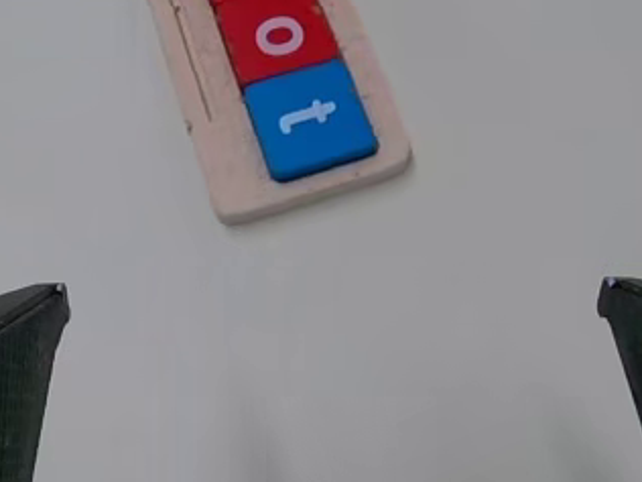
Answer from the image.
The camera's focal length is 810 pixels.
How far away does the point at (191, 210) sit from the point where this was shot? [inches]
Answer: Its depth is about 10.2 inches.
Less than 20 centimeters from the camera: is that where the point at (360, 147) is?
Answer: no
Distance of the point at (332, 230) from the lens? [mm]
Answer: Close to 257 millimeters.
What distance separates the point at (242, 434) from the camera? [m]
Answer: Around 0.233 meters.
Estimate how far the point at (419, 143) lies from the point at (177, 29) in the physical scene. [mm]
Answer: Approximately 94 millimeters.
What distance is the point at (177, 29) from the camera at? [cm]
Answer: Roughly 28.1 centimeters.
